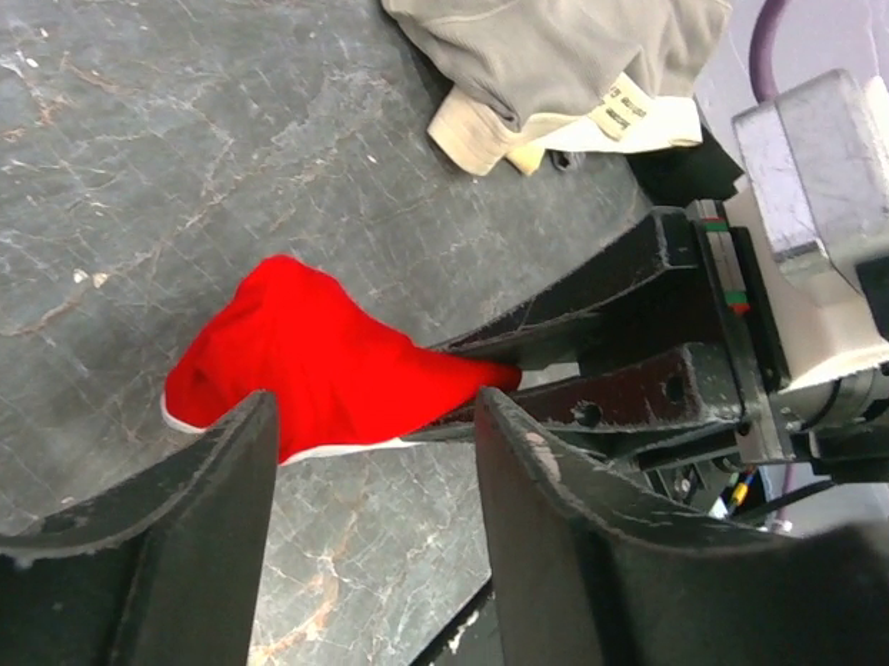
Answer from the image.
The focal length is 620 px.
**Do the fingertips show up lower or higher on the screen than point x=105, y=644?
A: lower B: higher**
B

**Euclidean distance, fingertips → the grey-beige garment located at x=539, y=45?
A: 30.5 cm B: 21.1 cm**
A

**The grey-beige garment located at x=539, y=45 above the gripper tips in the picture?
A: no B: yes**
B

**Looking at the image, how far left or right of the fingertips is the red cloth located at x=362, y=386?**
Left: 0.4 cm

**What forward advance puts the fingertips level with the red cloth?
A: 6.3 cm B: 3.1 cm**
B

